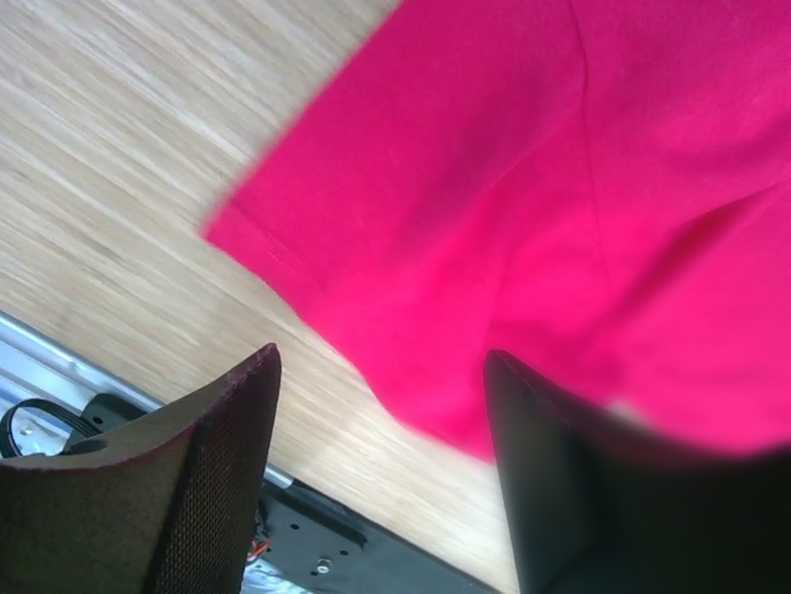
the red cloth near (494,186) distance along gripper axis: 7.7 centimeters
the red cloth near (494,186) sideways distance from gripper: 4.3 centimeters right
